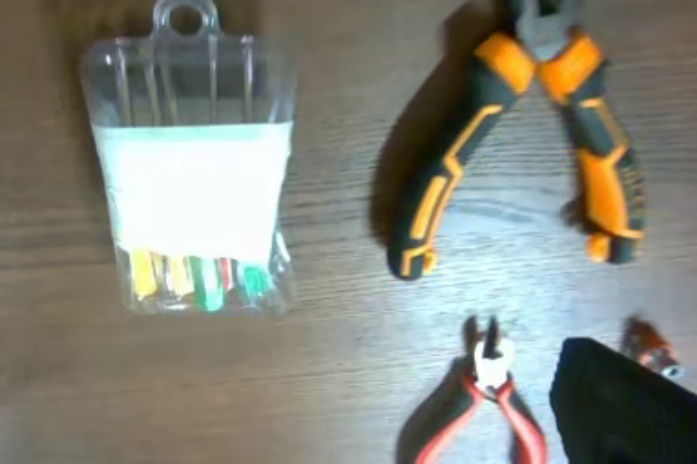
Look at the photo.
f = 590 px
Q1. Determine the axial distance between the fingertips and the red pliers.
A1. approx. 139 mm

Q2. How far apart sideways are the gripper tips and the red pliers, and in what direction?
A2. right 108 mm

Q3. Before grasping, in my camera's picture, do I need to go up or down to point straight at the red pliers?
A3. down

